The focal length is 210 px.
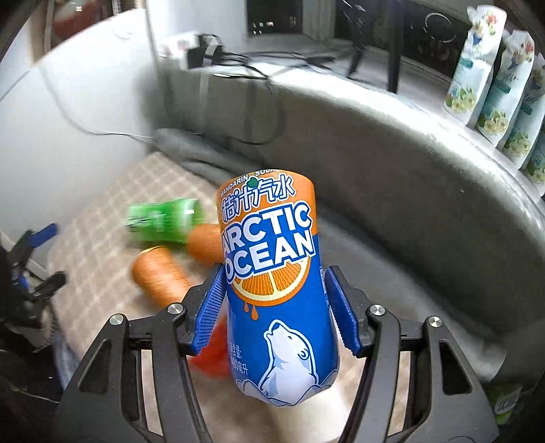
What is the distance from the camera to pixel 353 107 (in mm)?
169

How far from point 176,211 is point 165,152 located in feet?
0.840

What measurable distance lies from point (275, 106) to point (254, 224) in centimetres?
19.2

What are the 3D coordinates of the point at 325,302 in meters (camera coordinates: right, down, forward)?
(0.025, 0.041, 0.093)

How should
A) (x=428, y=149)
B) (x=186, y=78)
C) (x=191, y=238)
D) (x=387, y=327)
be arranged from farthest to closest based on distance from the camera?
(x=186, y=78)
(x=191, y=238)
(x=428, y=149)
(x=387, y=327)

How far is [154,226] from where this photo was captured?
0.258 meters

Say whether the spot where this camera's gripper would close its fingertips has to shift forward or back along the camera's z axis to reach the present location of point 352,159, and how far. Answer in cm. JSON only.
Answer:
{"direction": "forward", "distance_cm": 7.7}

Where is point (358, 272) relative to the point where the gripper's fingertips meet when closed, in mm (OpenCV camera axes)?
(100, 31, 101)

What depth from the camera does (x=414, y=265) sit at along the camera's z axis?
0.215 metres

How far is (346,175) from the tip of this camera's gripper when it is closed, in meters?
0.150

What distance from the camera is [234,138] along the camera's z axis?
32.9cm

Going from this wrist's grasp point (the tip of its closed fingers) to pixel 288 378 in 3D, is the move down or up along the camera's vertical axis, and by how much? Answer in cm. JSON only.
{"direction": "down", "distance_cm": 3.1}

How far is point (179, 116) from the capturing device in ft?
1.416

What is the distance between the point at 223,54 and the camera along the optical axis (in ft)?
0.893

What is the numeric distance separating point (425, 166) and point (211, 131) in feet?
1.175

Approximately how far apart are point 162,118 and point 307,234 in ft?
1.885

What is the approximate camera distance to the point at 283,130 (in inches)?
9.75

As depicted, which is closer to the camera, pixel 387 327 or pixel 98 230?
pixel 387 327

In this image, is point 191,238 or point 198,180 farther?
point 198,180

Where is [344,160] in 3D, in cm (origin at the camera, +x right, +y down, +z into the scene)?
(7.7, -6.0, 21.4)

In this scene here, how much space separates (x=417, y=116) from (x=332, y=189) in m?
0.138

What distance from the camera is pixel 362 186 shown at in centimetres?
21.9

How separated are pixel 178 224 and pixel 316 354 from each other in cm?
23.1

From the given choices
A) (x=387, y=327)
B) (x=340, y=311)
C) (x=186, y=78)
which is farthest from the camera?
(x=186, y=78)

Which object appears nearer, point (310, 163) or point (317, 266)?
point (317, 266)

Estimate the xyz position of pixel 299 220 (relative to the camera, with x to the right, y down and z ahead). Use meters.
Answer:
(0.012, 0.002, 0.098)

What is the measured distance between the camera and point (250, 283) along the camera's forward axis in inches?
3.53
